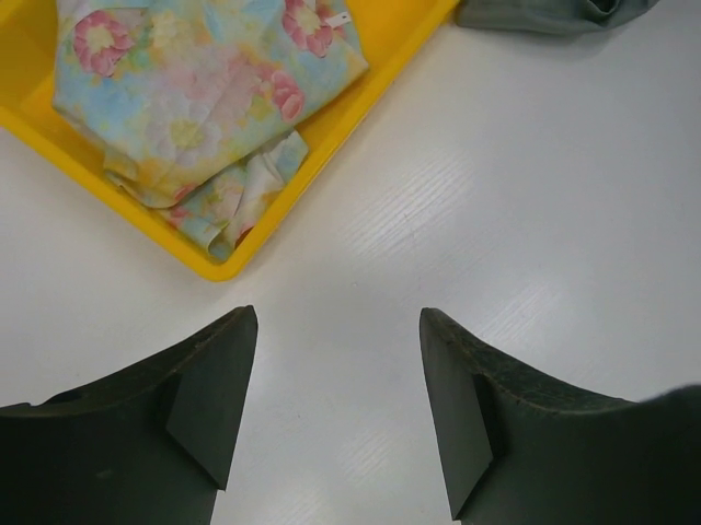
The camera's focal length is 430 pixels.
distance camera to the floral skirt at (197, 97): 0.299m.
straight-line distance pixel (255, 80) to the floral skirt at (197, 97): 0.044m.
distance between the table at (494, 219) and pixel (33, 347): 0.397m.
